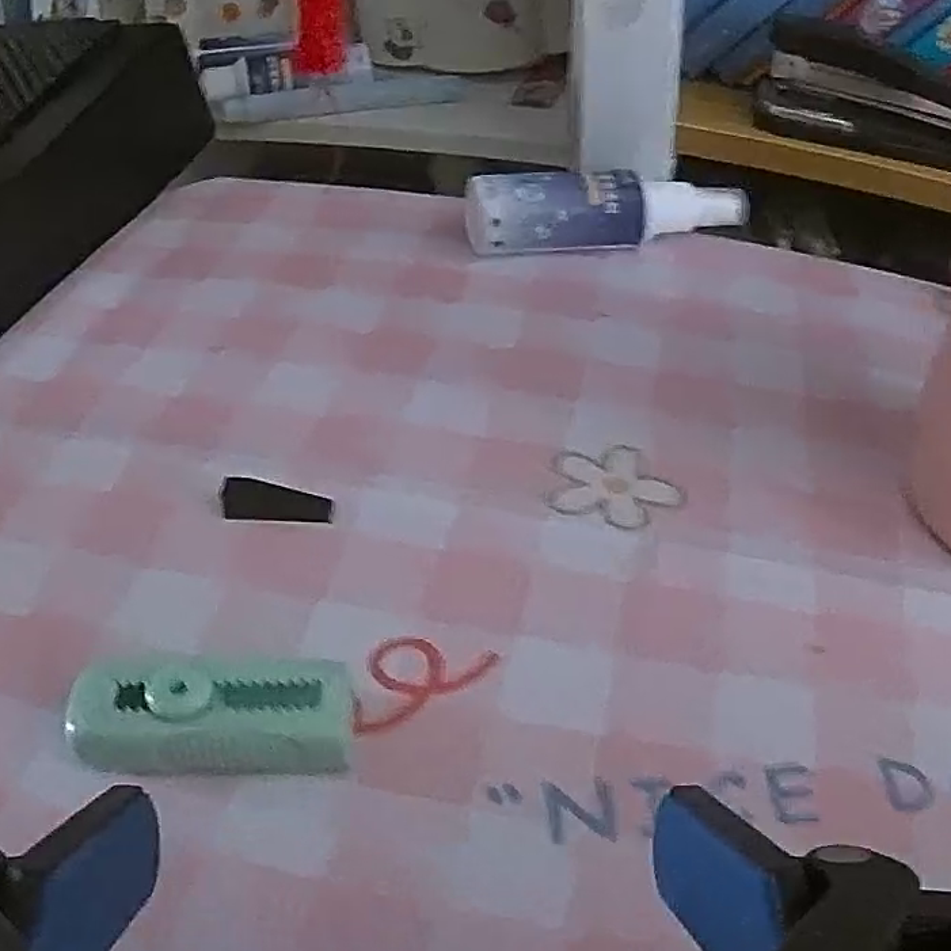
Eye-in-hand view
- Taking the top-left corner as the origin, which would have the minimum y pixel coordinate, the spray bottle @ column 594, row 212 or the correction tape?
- the spray bottle
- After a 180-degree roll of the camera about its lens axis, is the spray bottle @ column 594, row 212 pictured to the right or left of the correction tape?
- left
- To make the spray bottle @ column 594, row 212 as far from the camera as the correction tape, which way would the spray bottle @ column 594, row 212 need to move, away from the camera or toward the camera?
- toward the camera
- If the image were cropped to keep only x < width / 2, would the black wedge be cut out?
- no
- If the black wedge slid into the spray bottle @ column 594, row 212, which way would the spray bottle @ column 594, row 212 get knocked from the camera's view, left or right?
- right
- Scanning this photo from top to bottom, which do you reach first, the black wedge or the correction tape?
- the black wedge
